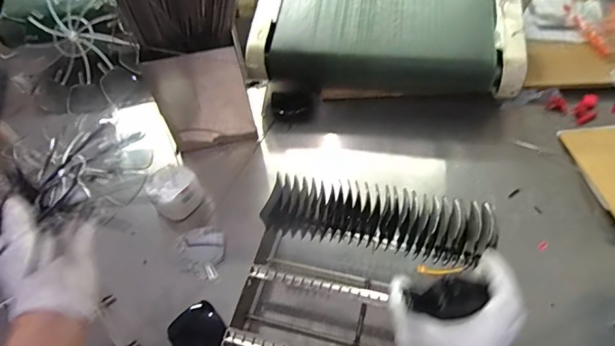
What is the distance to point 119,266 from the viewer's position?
65.0 cm

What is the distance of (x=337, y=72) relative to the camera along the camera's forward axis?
813 millimetres

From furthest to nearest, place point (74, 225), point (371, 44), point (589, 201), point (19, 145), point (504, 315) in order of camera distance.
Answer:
point (19, 145)
point (371, 44)
point (589, 201)
point (74, 225)
point (504, 315)

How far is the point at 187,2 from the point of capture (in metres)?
0.65

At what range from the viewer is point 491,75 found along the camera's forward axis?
750 millimetres

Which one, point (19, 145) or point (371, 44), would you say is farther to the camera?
point (19, 145)

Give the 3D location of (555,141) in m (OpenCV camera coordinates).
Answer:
(0.429, -0.054, 0.737)

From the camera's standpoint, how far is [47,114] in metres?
0.90

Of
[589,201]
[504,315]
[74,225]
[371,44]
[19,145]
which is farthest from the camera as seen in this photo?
[19,145]

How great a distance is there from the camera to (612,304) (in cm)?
56.6

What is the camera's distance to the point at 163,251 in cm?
67.2

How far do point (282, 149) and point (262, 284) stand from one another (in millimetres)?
286

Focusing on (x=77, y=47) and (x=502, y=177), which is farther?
(x=77, y=47)

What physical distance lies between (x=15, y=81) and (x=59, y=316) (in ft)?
2.61

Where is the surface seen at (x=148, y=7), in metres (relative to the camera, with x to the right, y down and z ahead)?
(-0.237, -0.247, 0.636)

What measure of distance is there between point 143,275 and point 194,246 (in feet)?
0.34

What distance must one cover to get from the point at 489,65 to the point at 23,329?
743 mm

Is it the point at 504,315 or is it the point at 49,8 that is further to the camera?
the point at 49,8

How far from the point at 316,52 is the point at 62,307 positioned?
59.3 centimetres

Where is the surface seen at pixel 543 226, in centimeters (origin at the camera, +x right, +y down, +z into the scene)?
(35.3, 8.1, 63.9)

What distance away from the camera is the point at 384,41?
78.1cm

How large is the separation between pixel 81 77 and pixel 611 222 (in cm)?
99.7

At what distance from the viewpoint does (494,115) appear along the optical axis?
2.586 feet
